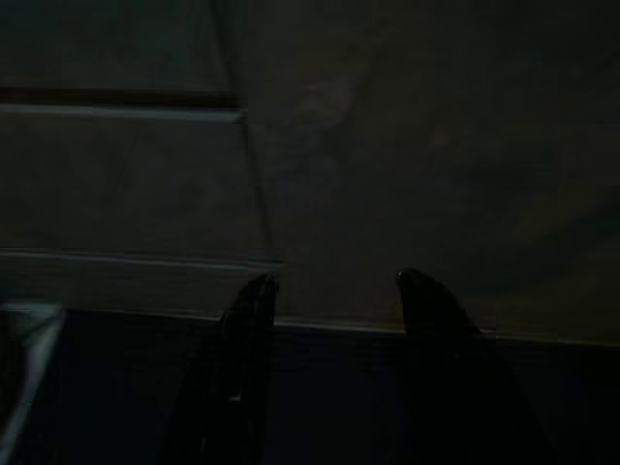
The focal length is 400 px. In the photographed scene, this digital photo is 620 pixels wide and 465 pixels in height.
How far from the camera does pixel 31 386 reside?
29.93 inches

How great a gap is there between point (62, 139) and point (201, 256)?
0.679ft

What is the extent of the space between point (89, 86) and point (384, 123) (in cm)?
18.5

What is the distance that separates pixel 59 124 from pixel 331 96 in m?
0.195

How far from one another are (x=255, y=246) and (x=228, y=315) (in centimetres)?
34.5

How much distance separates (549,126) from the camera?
24.2cm

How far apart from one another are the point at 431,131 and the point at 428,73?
1.83 inches

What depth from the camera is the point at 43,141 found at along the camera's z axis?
11.55 inches

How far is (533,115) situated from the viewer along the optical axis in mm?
235

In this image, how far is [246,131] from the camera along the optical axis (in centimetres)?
26.7

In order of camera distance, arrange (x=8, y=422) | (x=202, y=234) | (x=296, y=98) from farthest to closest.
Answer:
(x=8, y=422)
(x=202, y=234)
(x=296, y=98)

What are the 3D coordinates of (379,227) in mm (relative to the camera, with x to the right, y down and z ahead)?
(61, -5, 369)

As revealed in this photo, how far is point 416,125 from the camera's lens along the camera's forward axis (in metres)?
0.249

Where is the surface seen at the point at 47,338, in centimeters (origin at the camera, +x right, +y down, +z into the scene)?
(-53.7, 21.4, 78.5)

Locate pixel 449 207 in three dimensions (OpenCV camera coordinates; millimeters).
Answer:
(114, -21, 330)

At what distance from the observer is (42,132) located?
0.283m

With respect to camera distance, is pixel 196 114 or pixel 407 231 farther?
pixel 407 231

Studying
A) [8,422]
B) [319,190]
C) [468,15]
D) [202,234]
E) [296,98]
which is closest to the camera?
[468,15]

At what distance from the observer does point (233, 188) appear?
0.329 metres

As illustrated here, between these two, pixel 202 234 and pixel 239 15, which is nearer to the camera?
pixel 239 15

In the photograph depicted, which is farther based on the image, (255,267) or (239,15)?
(255,267)

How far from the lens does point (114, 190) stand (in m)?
0.347

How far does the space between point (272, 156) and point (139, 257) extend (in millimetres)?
282
